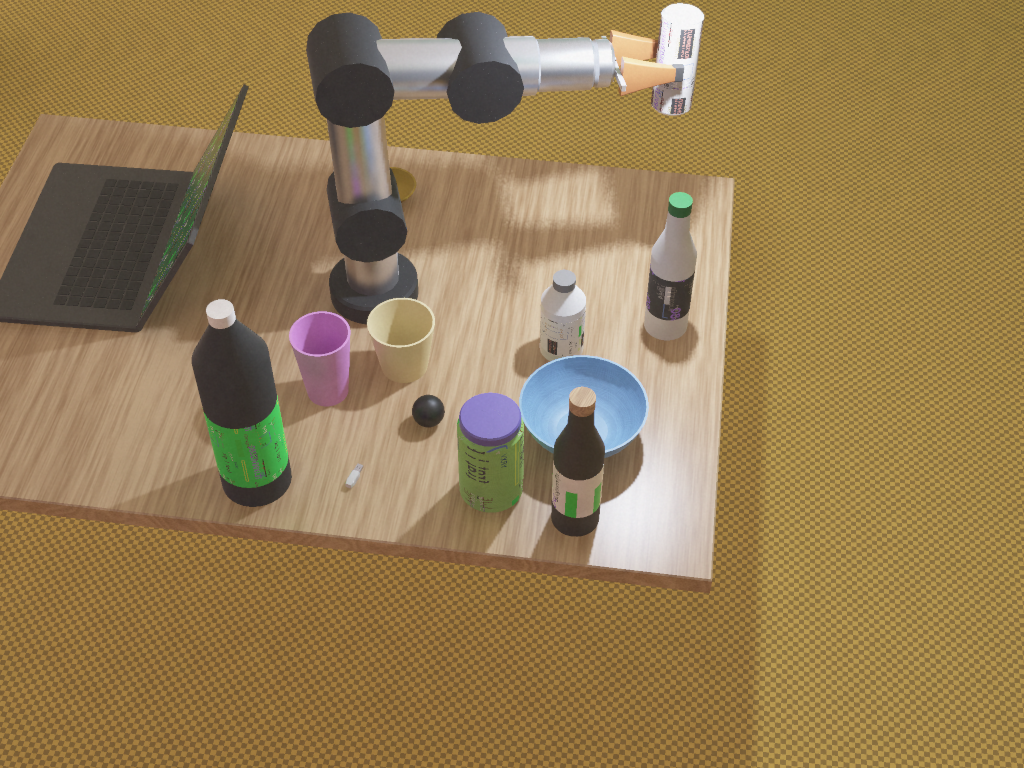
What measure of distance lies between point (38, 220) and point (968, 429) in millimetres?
1764

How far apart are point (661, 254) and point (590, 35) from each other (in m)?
1.906

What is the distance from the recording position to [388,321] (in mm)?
1924

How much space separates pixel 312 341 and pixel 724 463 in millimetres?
1116

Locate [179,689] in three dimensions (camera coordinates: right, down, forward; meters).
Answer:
(-0.563, 0.518, 2.434)

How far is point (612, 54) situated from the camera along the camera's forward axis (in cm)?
178.6

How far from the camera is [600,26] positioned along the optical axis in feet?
12.020

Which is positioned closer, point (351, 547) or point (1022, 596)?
point (351, 547)

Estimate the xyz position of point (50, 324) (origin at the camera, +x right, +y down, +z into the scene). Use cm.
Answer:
(-63.8, -8.2, 198.7)

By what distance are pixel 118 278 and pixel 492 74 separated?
0.650m

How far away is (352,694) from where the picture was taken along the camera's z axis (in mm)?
2429

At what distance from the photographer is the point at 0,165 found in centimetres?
330.8

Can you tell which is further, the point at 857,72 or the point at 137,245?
the point at 857,72

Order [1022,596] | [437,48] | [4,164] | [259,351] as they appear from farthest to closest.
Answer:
[4,164], [1022,596], [437,48], [259,351]

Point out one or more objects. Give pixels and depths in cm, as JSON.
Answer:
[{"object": "can", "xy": [678, 51], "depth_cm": 178.9}]

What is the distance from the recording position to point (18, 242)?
2083 millimetres

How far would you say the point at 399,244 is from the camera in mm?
1899

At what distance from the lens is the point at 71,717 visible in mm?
2400
